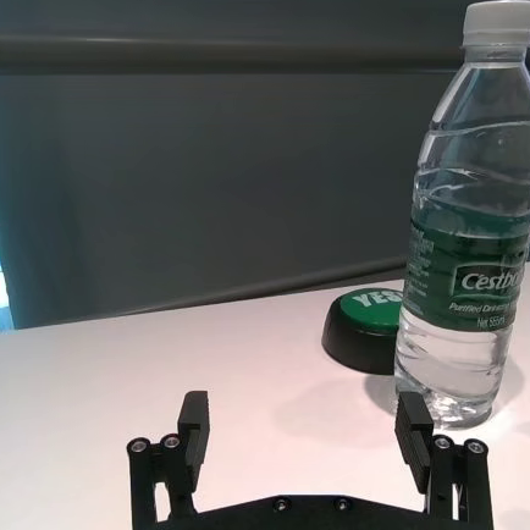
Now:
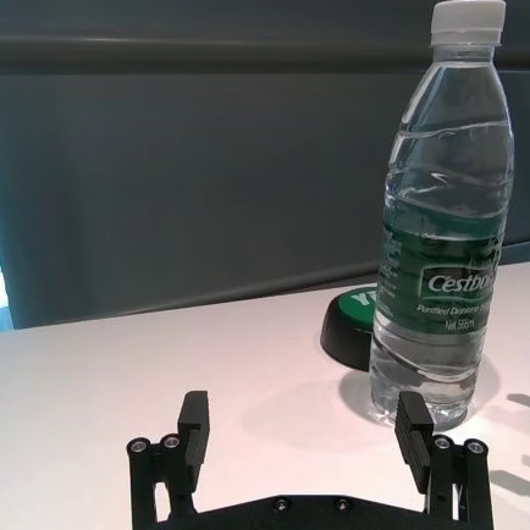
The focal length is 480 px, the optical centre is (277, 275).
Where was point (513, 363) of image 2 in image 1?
out of view
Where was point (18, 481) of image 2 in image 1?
[48, 482]
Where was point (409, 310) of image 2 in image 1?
[441, 308]
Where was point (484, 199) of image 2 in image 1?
[516, 197]
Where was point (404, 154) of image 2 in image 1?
[437, 152]
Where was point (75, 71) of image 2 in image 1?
[85, 70]
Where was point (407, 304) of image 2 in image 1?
[438, 302]
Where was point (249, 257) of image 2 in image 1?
[254, 257]
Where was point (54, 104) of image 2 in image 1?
[60, 103]
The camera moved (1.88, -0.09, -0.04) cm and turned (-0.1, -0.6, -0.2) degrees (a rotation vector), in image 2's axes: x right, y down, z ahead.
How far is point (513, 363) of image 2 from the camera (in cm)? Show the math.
Match in image 1: out of view, so can't triangulate
Estimated depth ~ 34.9 cm
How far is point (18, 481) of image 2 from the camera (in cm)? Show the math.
Match in image 1: (48, 482)
Lens distortion: small
Without the rotation = (48, 482) rotated by (0.1, 0.6, 0.2) degrees = (54, 479)
Disparity in x = 54 - 18 = 36 px
Pixels from centre = 54 - 277 = -223 px
Depth = (focal length * move right - pixels from centre * move ahead) / disparity = (480 * 1.88 - (-223) * (-0.04)) / 36 = (902.4 - 8.92) / 36 = 893.48 / 36 = 24.8 cm
